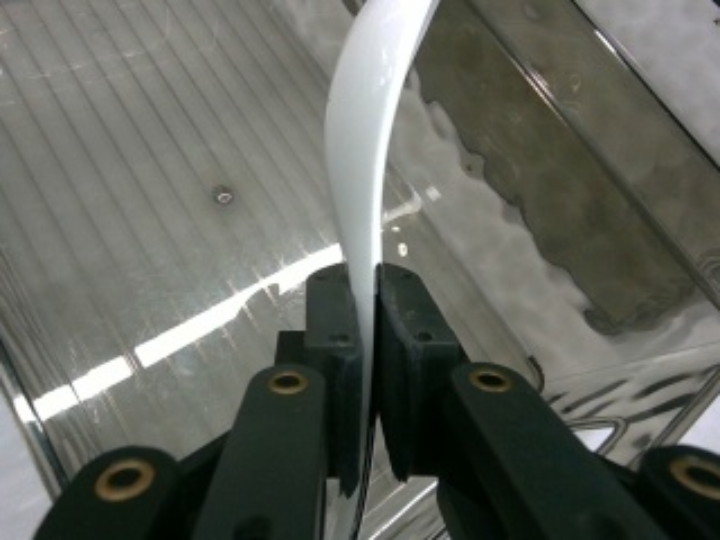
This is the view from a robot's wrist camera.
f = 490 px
proximity winner the spot at (707, 385) vs the white plastic spoon at pixel (372, 145)	the white plastic spoon at pixel (372, 145)
farther from lens, the spot at (633, 55) or the spot at (577, 145)	the spot at (633, 55)
which nearer the spot at (471, 313) vs the spot at (619, 212)	the spot at (619, 212)
the spot at (21, 493) → the white plastic spoon at pixel (372, 145) length	13.5 cm
viewer distance to the spot at (484, 426)	6.2 cm
the spot at (21, 493) depth from viewpoint	12.9 cm
